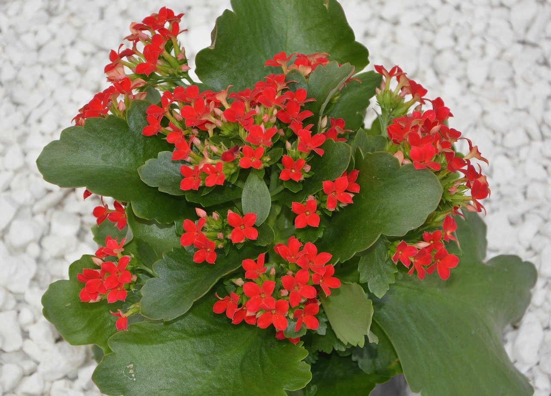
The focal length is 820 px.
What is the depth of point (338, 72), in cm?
41.1
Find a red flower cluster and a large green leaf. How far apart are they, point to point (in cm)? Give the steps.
Red flower cluster: at (281, 289), depth ≈ 39.6 cm
Large green leaf: at (111, 163), depth ≈ 43.1 cm
Gap across the image ≈ 10.9 cm
Depth gap = 43.1 − 39.6 = 3.5 cm
Total distance = √(gap across the image² + depth gap²) = √(10.9² + 3.5²) = 11.4 cm
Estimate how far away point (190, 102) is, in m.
0.414
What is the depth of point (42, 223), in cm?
61.1
